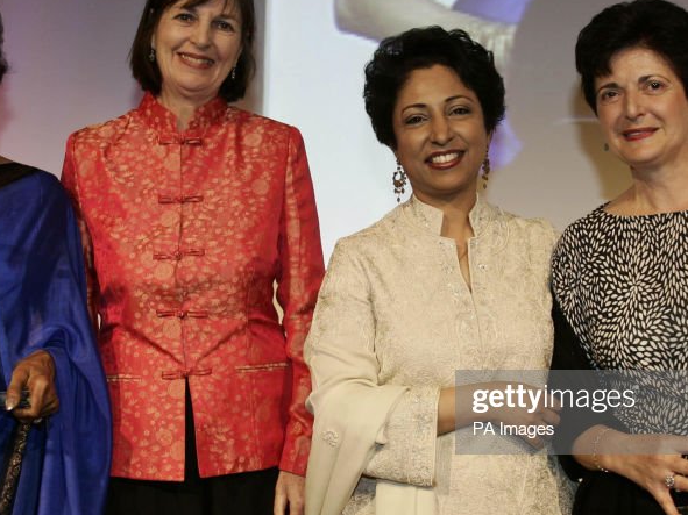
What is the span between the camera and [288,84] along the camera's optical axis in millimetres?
3179

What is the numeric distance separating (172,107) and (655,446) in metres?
1.22

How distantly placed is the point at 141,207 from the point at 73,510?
0.62 m

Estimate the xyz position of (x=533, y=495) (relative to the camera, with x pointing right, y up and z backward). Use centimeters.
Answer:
(35, -45, -213)

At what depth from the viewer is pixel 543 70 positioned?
317 cm

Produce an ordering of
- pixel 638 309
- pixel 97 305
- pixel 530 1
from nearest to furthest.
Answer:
pixel 638 309
pixel 97 305
pixel 530 1

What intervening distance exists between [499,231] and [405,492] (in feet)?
1.86

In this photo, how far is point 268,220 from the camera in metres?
2.37

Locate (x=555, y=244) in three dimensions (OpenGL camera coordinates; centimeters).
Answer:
(43, 3, -232)

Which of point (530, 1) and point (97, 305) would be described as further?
point (530, 1)

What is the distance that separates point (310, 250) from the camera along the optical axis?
241cm

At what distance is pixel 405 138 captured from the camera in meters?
2.35

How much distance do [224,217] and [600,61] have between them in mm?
806

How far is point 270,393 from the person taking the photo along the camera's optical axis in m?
2.32

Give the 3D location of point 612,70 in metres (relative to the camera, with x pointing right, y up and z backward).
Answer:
(0.51, 0.36, -2.20)

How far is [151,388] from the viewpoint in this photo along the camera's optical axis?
7.46 ft

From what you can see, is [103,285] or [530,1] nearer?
[103,285]

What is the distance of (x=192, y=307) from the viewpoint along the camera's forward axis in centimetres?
230

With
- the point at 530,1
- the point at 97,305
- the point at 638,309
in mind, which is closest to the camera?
the point at 638,309

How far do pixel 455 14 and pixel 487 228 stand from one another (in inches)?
41.2

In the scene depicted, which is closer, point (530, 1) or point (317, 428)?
point (317, 428)

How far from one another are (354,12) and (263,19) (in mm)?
253

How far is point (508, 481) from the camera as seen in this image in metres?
2.12
